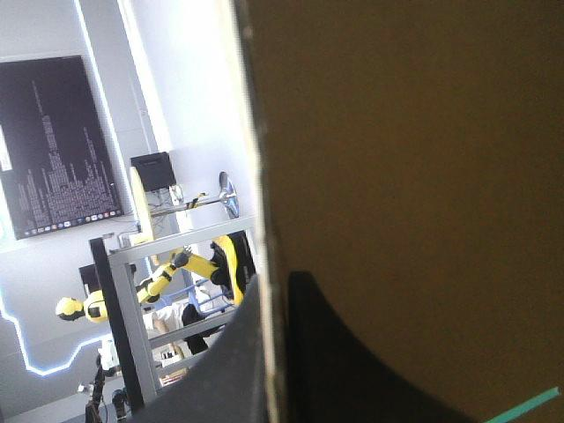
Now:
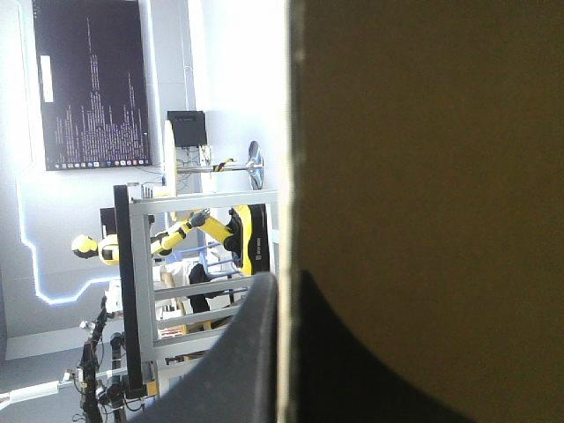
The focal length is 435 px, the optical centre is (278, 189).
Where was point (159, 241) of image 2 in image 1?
[145, 289]
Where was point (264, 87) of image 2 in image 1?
[223, 117]
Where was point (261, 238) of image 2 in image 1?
[247, 266]
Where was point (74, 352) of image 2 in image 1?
[77, 420]
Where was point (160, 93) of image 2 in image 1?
[120, 142]
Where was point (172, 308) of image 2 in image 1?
[170, 355]
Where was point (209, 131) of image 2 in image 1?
[176, 170]
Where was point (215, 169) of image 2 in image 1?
[189, 206]
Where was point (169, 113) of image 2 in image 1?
[132, 159]
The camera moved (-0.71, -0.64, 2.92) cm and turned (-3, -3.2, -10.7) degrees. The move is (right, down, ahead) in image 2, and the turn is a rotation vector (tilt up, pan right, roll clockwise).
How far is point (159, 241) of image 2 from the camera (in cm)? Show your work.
Match in image 1: (145, 289)
Lens distortion: small
With the camera's turn undone = (145, 289) rotated by (3, 3.2, 10.7) degrees = (158, 241)
Shift in x = 158 − 159 = -1 px, too small to triangulate
Depth ≈ 320.1 cm
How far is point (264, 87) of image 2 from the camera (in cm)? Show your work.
Match in image 1: (223, 117)
Lens distortion: small
With the camera's turn undone = (223, 117) rotated by (3, 3.2, 10.7) degrees = (263, 87)
Shift in x = 263 − 264 = -1 px, too small to triangulate
Depth ≈ 322.9 cm
